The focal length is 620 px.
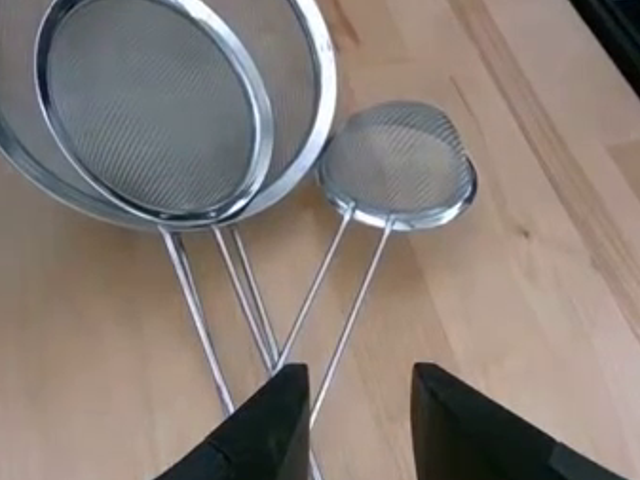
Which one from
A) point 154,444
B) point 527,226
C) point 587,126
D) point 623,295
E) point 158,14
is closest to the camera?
point 154,444

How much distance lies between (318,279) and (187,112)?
0.10 metres

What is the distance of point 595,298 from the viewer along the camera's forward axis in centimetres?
31.9

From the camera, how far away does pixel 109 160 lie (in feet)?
0.88

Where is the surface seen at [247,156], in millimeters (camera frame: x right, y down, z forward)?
(-36, -41, 311)

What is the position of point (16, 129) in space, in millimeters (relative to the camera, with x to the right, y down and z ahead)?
(-135, -49, 271)

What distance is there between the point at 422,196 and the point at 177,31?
0.14 m

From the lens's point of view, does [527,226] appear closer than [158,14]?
No

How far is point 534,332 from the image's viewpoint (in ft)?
1.00

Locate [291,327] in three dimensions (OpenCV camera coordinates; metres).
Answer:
(-0.014, 0.042, 0.292)

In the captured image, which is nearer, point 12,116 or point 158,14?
point 12,116

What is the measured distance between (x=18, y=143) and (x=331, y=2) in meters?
0.26

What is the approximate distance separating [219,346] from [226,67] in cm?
14.2

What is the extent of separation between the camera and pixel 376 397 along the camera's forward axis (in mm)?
277

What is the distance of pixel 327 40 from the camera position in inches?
13.60

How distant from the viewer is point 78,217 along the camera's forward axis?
12.59 inches

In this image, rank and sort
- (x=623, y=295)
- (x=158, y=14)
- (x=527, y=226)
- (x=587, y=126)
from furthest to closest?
1. (x=587, y=126)
2. (x=527, y=226)
3. (x=623, y=295)
4. (x=158, y=14)

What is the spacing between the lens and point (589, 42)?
443mm

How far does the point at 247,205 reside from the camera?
30.0cm

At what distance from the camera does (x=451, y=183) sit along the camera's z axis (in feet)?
1.01

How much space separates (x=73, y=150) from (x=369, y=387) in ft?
0.54

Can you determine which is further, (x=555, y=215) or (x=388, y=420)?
(x=555, y=215)

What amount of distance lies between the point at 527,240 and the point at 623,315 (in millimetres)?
62
